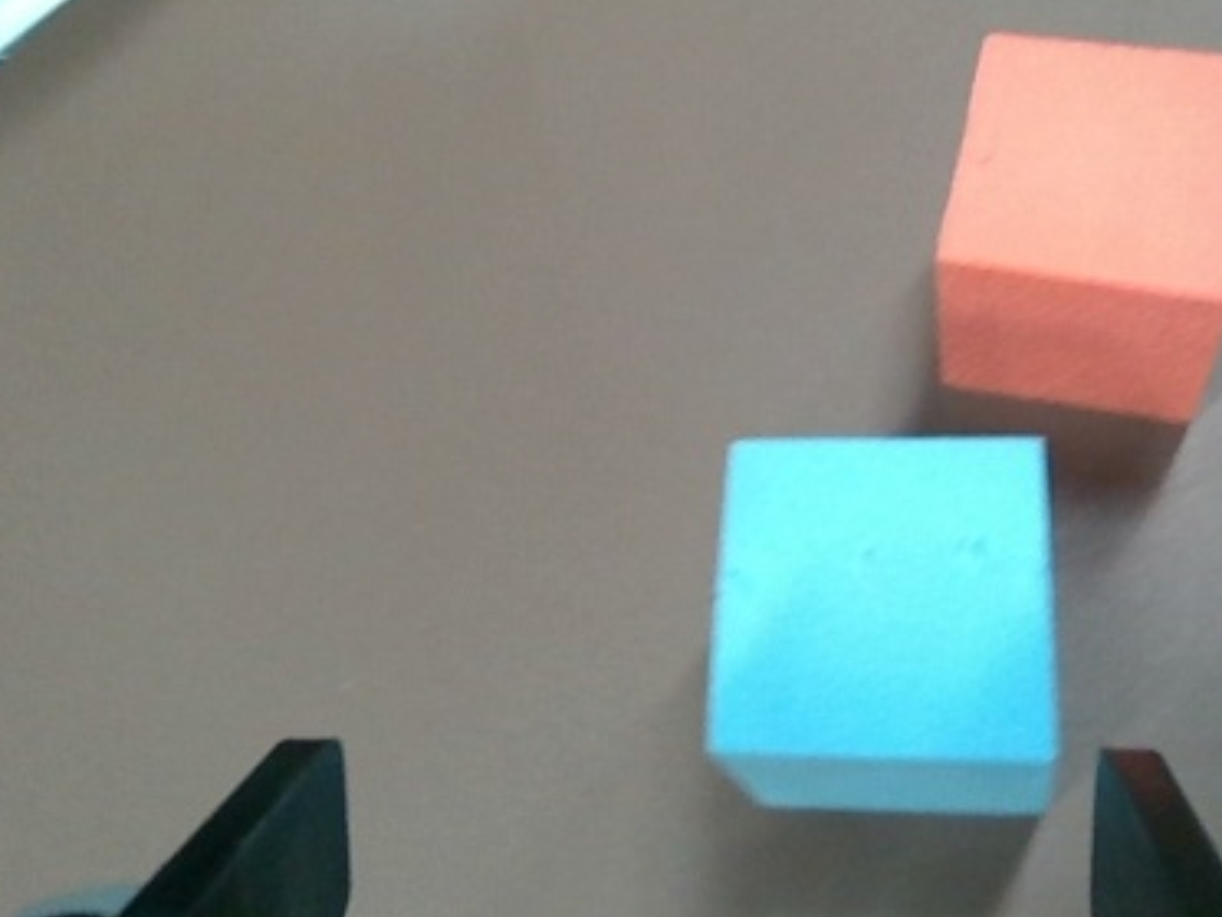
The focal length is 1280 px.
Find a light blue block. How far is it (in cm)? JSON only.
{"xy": [882, 622], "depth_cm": 22.7}
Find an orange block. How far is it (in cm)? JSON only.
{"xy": [1095, 218], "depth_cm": 26.3}
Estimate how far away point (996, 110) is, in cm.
28.0
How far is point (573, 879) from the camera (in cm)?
27.0
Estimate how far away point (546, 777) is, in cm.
28.1
